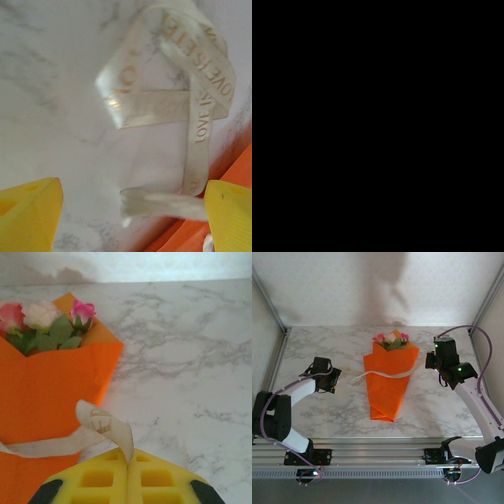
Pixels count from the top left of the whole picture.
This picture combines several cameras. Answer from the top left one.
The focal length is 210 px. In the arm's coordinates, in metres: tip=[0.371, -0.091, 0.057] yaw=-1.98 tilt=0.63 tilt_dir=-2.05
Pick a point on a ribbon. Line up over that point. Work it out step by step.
Ribbon: pixel (201, 113)
Spot straight below the gripper: (91, 142)
Offset right in the picture ≈ 0.100 m
Offset up in the picture ≈ -0.009 m, after correcting for the viewing angle (in raw pixels, the point is above the landing spot)
Picture right, in the arm's axes = (cos(yaw), sin(yaw)) = (cos(-1.98), sin(-1.98)) = (-0.398, -0.917)
Picture up, in the arm's axes = (-sin(yaw), cos(yaw)) = (0.917, -0.398)
Move = offset right · picture right + offset up · picture up = 0.100 · (-0.398, -0.917) + (-0.009) · (0.917, -0.398) = (-0.048, -0.088) m
Target = tip + move = (0.371, -0.091) + (-0.048, -0.088) = (0.323, -0.179) m
Distance to move = √((-0.048)² + (-0.088)²) = 0.100 m
Lined up to begin with (within 0.02 m)? 0.100 ≥ 0.02, so no
